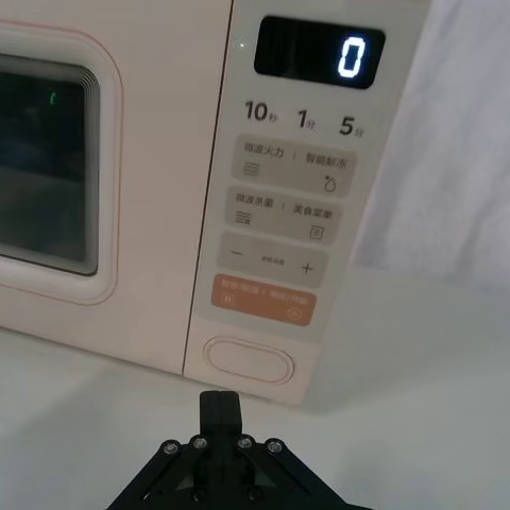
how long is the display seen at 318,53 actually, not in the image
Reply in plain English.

The maximum extent of the display seen at 318,53 is roughly 52 mm.

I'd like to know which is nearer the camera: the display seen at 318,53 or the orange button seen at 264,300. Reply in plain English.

When the display seen at 318,53 and the orange button seen at 264,300 are compared by distance to the camera, the closer is the display.

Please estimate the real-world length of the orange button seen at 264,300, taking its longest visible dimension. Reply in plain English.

The longest side of the orange button seen at 264,300 is approximately 58 mm.

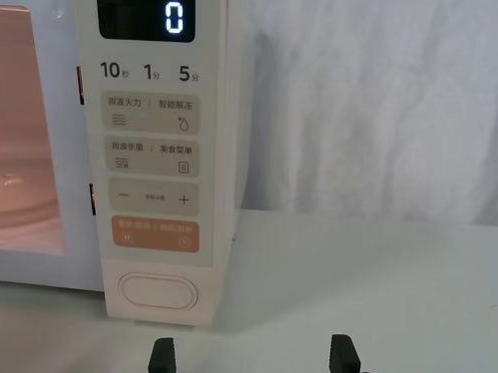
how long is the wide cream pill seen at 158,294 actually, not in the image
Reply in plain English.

The maximum extent of the wide cream pill seen at 158,294 is roughly 58 mm.

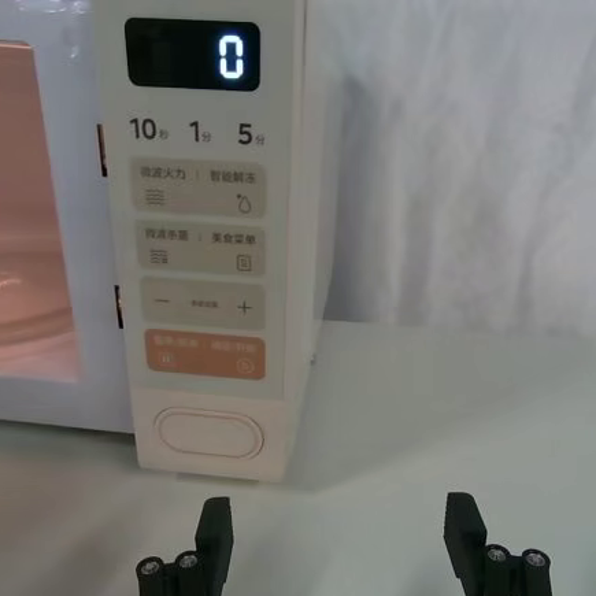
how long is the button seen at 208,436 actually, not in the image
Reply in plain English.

The maximum extent of the button seen at 208,436 is roughly 58 mm.

